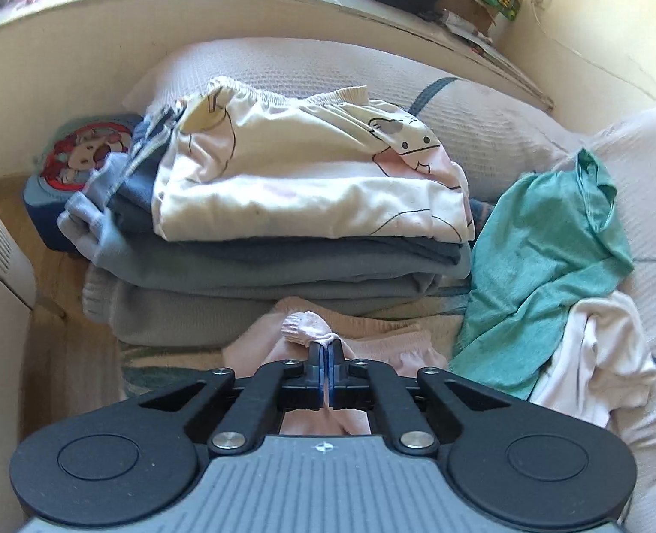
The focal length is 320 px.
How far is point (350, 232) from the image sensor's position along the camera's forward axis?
20.3cm

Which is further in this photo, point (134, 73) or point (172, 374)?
point (134, 73)

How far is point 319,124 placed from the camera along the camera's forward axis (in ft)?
0.704

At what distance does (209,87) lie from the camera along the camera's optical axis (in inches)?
7.79

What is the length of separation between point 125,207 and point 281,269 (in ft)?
0.365

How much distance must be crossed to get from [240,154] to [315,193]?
6.1cm

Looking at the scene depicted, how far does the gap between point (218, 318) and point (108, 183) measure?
5.50 inches

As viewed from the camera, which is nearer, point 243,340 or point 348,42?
point 243,340

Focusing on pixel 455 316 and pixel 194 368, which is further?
pixel 455 316

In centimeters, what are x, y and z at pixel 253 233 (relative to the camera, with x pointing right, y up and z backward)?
(-4.4, 1.9, -18.4)

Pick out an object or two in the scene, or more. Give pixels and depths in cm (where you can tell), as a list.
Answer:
- pale pink garment [376, 345]: 22.7 cm
- white garment [599, 354]
- teal shirt [547, 259]: 34.0 cm
- cartoon cushion [88, 156]: 45.2 cm

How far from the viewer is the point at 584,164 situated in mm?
370

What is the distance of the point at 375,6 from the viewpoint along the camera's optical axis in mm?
567

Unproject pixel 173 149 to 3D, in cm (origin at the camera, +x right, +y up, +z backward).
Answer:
(-10.6, 8.1, -19.2)

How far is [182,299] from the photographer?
21.3 cm

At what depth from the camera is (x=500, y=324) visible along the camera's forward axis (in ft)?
0.948

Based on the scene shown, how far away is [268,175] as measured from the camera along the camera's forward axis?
202mm

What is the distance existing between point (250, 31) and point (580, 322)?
68.7cm
